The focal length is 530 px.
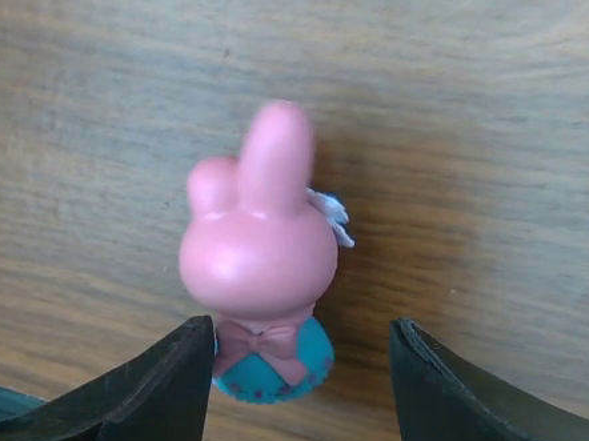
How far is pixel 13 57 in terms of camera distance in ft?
0.57

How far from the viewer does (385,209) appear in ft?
0.52

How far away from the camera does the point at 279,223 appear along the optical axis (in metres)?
0.13

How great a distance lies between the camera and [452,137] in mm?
150

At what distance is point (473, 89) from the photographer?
14.6 cm

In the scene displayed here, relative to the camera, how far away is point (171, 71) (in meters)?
0.16

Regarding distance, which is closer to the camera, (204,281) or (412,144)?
(204,281)

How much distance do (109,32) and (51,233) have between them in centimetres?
7.1

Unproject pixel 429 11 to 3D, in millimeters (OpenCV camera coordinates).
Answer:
(36, -56, 145)

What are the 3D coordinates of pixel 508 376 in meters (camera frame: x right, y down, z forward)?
(0.067, 0.049, 0.159)

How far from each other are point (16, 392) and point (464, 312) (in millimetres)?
173

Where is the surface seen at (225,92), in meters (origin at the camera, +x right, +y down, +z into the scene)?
(-0.021, -0.038, 0.161)

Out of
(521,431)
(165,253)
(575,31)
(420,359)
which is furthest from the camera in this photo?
(165,253)

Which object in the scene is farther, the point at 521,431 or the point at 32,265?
the point at 32,265

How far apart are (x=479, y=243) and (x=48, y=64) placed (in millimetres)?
145

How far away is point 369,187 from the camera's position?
157mm

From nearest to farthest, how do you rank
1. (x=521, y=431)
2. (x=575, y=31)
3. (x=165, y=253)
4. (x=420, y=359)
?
(x=521, y=431) < (x=420, y=359) < (x=575, y=31) < (x=165, y=253)

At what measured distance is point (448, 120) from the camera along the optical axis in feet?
0.49

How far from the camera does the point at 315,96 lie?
0.16 metres

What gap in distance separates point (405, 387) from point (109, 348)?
117 millimetres

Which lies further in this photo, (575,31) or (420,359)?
(575,31)

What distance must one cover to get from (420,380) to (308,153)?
2.28 inches

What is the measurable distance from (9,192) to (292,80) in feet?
0.35
